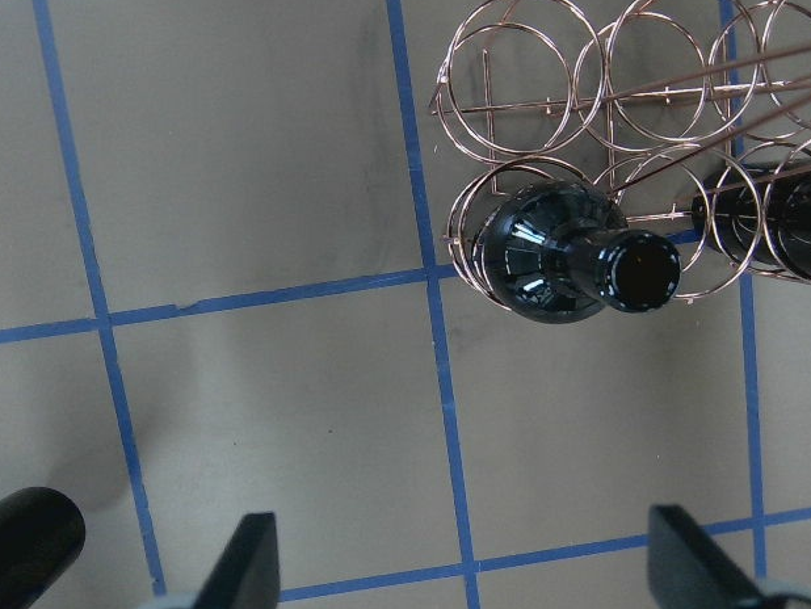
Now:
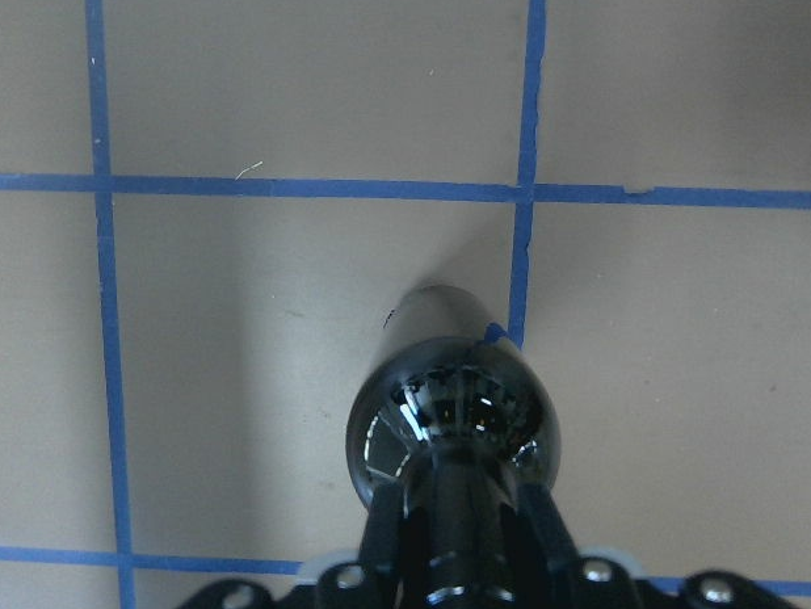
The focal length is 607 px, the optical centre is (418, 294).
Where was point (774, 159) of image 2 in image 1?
[280, 266]
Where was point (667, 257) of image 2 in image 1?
[223, 350]
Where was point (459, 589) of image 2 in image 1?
moved
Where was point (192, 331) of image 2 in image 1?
out of view
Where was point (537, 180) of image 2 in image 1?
[109, 310]
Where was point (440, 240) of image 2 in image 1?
[49, 368]
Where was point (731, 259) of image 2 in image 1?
[270, 342]
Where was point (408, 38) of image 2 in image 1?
out of view
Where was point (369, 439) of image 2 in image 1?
out of view
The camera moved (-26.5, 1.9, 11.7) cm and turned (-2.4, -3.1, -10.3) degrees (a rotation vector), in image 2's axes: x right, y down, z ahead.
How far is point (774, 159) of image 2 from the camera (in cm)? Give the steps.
Match in image 1: (280, 266)
Lens distortion: small
With the camera's turn undone = (280, 266) rotated by (2.4, 3.1, 10.3) degrees = (323, 220)
Shift in x = 323 - 774 = -451 px
Pixels from centre = 323 - 418 = -95 px
Depth = (focal length · move right - pixels from centre · move ahead) / shift = (607 · (-26.5) - (-95) · 11.7) / (-451) = (-16085.5 - (-1111.5)) / (-451) = -14974 / (-451) = 33.2 cm
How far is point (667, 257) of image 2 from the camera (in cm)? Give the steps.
Match in image 1: (223, 350)
Lens distortion: small
With the camera's turn undone = (223, 350) rotated by (2.4, 3.1, 10.3) degrees = (254, 292)
Shift in x = 254 - 667 = -413 px
Pixels from centre = 254 - 418 = -164 px
Depth = (focal length · move right - pixels from centre · move ahead) / shift = (607 · (-26.5) - (-164) · 11.7) / (-413) = (-16085.5 - (-1918.8)) / (-413) = -14166.7 / (-413) = 34.3 cm
